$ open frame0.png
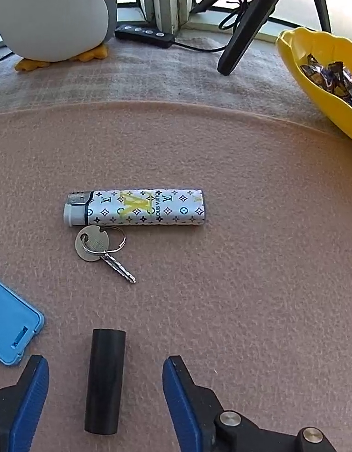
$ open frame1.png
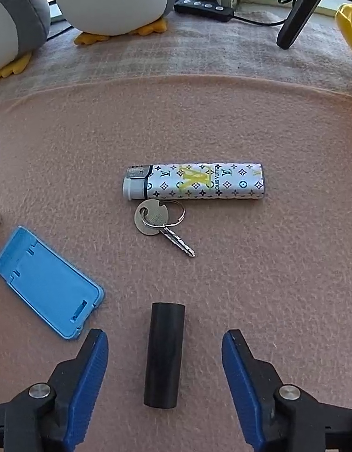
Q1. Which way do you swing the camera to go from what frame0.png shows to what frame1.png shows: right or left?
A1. left

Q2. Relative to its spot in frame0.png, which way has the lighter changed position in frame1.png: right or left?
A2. right

